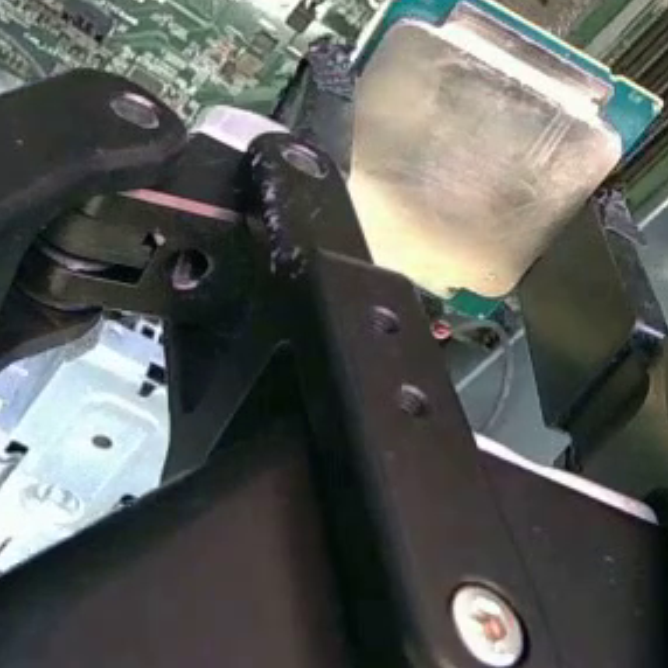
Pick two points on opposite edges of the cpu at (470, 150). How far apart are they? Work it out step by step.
Physical size ~ 4.1 cm
Opposite edges: (356, 82), (573, 211)
Apparent size = sqrt((573 - 356)**2 + (211 - 82)**2) = 252 px
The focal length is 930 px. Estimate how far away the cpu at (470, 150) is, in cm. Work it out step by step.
Distance from the camera = focal length * physical size / apparent size = 930 * 4.1 / 252 = 15.1 cm
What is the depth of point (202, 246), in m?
0.10
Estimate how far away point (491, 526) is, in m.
0.07
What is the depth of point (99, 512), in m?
0.30
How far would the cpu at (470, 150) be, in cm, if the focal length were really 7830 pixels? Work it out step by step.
Distance from the camera = focal length * physical size / apparent size = 7830 * 4.1 / 252 = 127.4 cm
